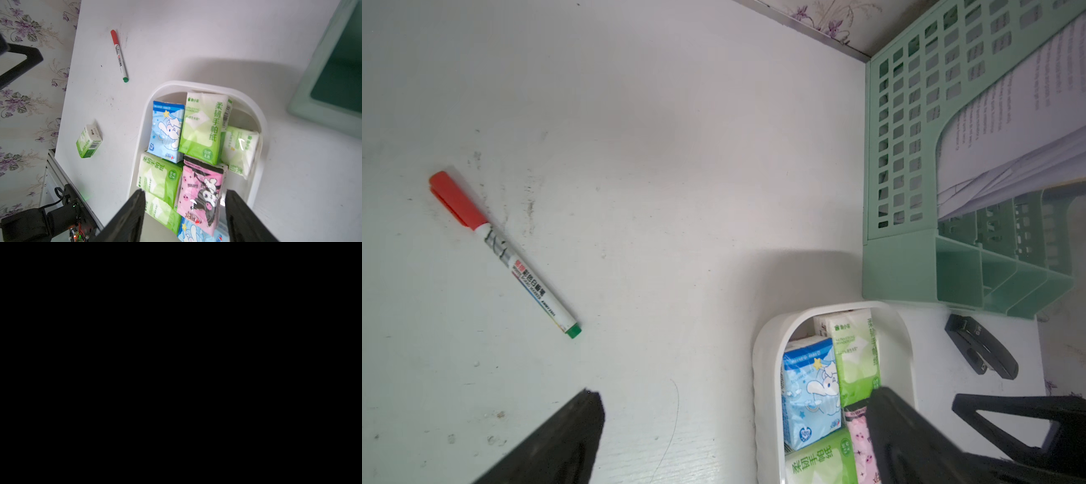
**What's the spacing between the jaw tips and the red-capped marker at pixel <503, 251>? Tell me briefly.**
8.3 inches in a straight line.

